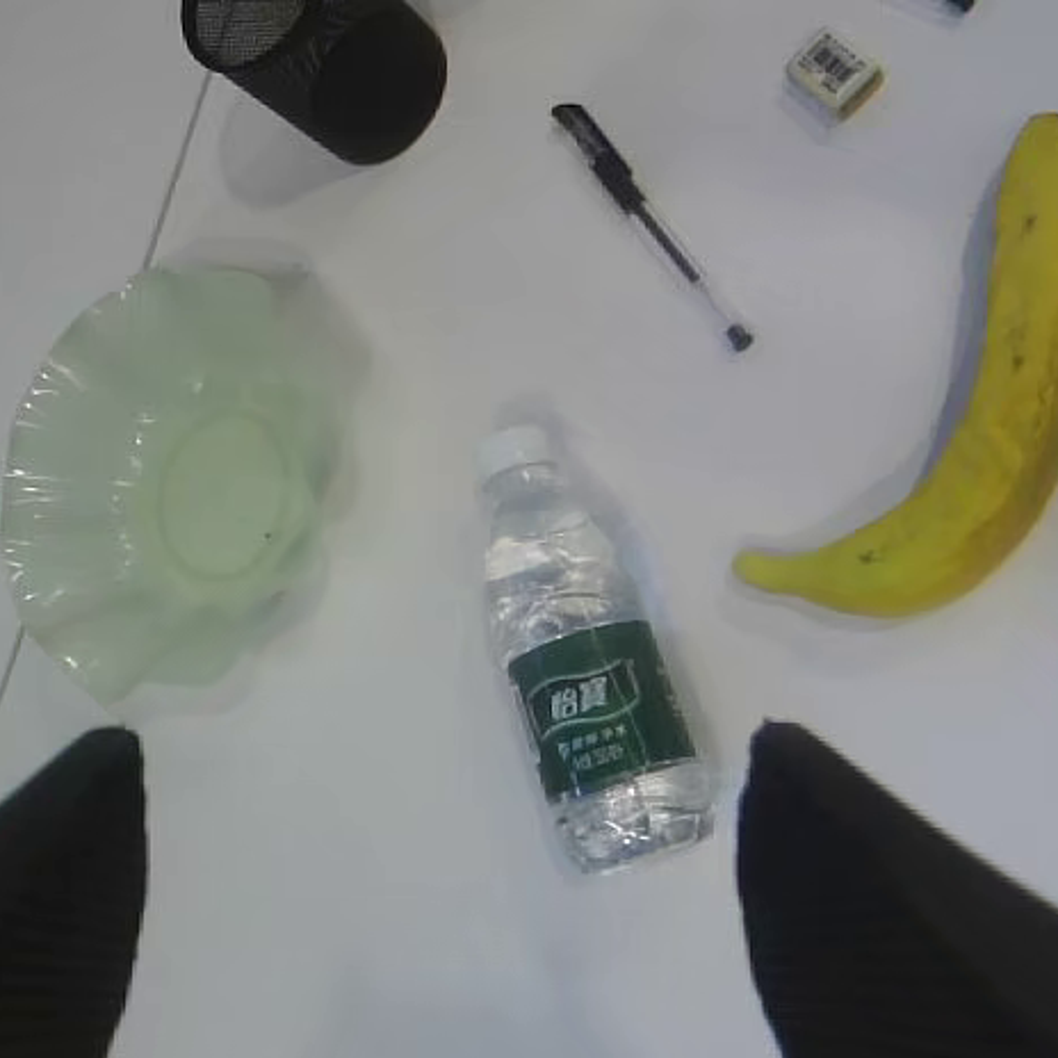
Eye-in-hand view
In image terms, the vertical direction the bottle must move to reach the translucent pale green ruffled plate seen at 172,457 is up.
Along the camera's depth axis, the translucent pale green ruffled plate seen at 172,457 relative to the banana is farther.
The horizontal direction the bottle must move in the image to reach the banana is right.
To reach the bottle, the translucent pale green ruffled plate seen at 172,457 would have to move horizontally in the image, toward the right.
